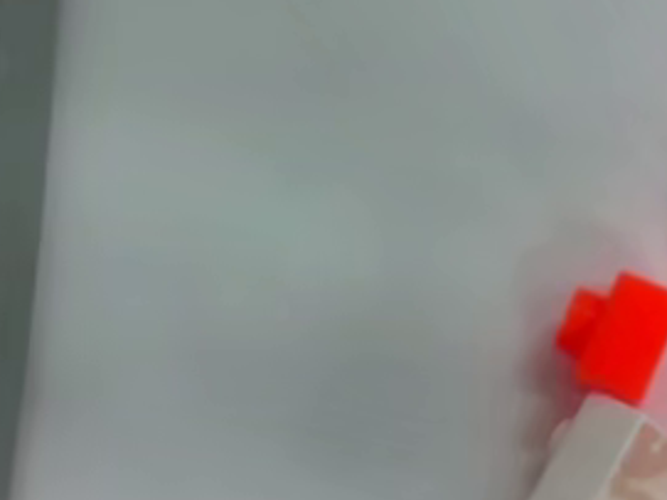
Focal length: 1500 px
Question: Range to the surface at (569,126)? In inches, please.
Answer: About 8.8 in

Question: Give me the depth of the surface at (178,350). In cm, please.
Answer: About 22.5 cm

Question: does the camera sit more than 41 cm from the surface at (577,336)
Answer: Nope

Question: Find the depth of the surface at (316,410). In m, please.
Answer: About 0.220 m

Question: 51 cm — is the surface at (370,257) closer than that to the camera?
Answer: Yep

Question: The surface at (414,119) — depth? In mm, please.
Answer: About 226 mm

